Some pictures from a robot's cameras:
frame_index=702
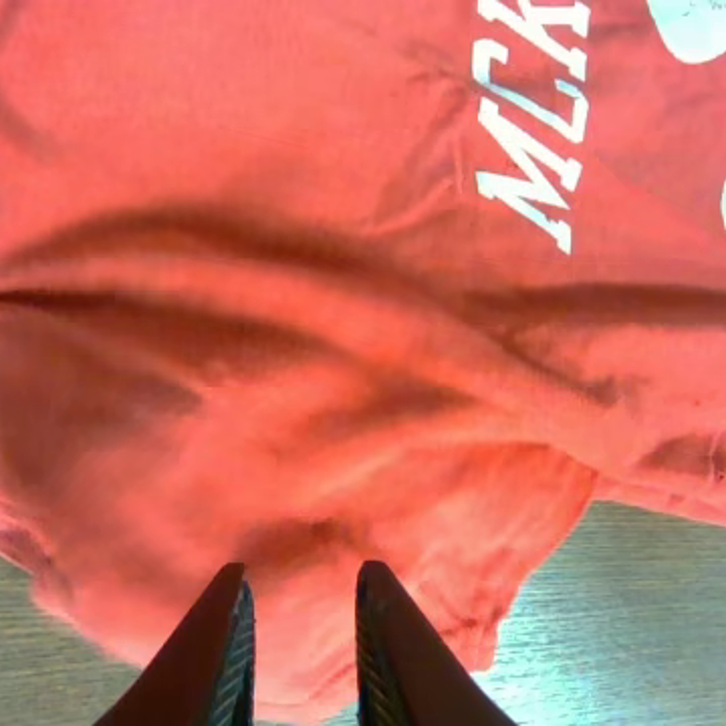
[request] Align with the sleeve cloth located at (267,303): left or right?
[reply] left
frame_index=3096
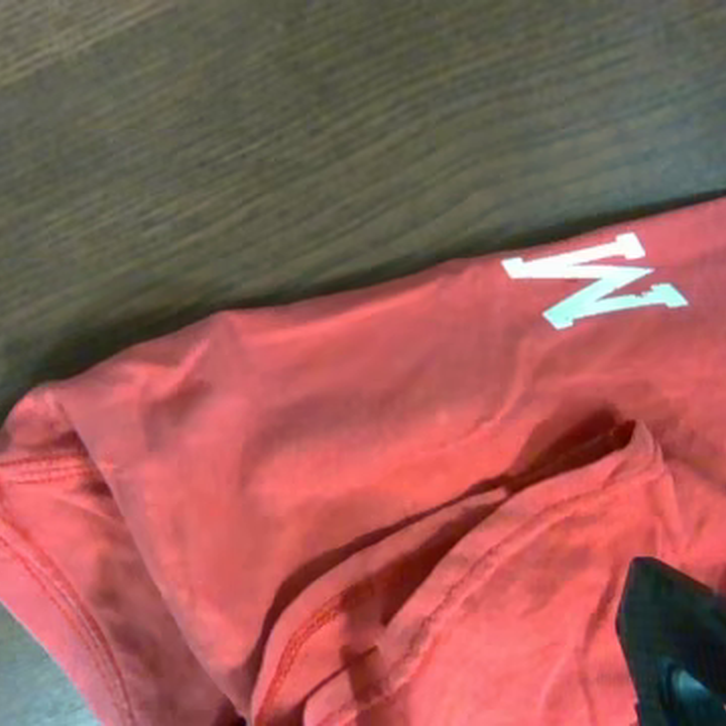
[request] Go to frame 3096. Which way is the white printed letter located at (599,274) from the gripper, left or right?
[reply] right
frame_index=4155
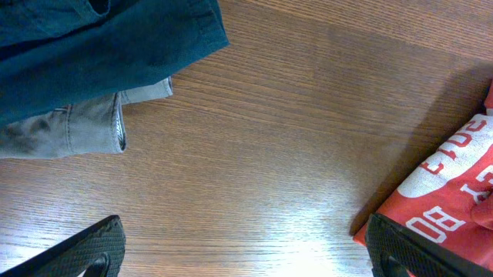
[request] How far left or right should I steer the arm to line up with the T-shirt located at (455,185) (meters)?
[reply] right: 0.229
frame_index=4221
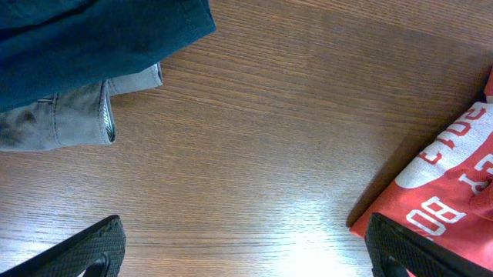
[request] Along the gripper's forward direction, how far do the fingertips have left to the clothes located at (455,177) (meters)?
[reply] 0.150
